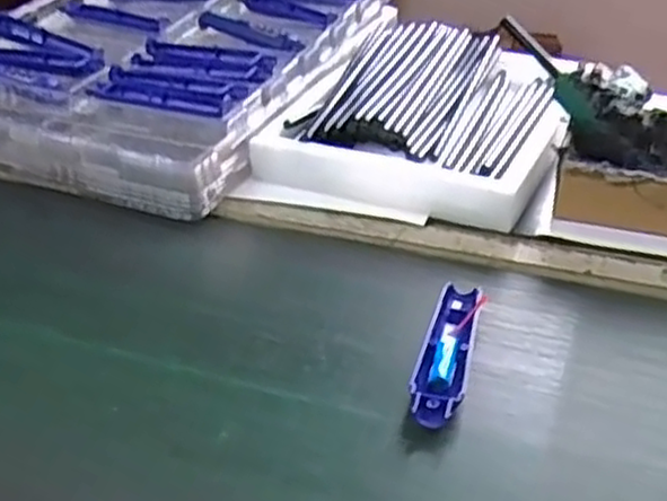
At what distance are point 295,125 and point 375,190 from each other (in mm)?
133

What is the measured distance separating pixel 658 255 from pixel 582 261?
7.2 centimetres

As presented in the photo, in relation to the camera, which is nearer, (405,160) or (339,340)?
(339,340)

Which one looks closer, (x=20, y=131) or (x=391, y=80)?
(x=20, y=131)

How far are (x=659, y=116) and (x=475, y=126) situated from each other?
208 mm

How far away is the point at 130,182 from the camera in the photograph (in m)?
0.817

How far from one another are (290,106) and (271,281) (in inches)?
10.72

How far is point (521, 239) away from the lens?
2.532ft

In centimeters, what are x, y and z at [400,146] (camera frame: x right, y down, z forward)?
(7.3, -11.2, 88.4)

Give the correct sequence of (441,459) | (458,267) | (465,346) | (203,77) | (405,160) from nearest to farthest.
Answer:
(441,459)
(465,346)
(458,267)
(405,160)
(203,77)

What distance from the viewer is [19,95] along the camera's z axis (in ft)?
2.947

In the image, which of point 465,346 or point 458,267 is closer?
point 465,346

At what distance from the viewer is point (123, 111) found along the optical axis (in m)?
0.916

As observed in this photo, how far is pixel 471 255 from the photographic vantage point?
2.471 feet

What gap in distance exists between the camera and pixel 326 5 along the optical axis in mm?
1242

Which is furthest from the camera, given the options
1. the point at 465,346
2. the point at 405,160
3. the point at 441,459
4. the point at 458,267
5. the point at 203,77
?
the point at 203,77

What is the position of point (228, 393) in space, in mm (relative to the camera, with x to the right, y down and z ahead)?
(-81, 110, 608)

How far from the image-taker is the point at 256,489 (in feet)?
1.735

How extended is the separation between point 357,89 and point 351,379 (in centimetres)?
46.5

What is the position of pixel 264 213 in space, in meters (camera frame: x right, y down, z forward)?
(-0.069, -0.036, 0.813)

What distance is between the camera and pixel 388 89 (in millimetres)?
983

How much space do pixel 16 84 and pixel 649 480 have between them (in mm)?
751

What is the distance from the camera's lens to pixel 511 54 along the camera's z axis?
3.486 feet
